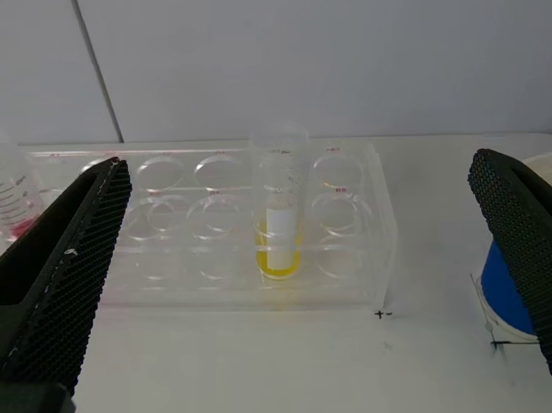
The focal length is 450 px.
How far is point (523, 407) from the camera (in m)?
0.24
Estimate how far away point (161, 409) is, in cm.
24.6
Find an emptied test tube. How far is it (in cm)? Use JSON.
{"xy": [285, 205], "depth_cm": 23.6}
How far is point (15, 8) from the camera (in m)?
0.33
